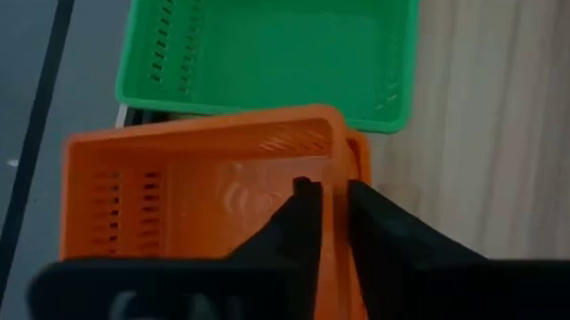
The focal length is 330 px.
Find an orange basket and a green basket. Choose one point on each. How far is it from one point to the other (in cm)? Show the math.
Orange basket: pixel (177, 185), depth ≈ 16.4 cm
Green basket: pixel (268, 30), depth ≈ 22.3 cm
Gap in the image plane ≈ 10.4 cm
Depth gap = 22.3 - 16.4 = 5.9 cm
Straight-line distance = √(gap in the image plane² + depth gap²) = √(10.4² + 5.9²) = 12.0 cm
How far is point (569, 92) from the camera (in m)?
0.20
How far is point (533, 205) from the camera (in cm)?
19.2
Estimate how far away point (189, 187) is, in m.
0.16
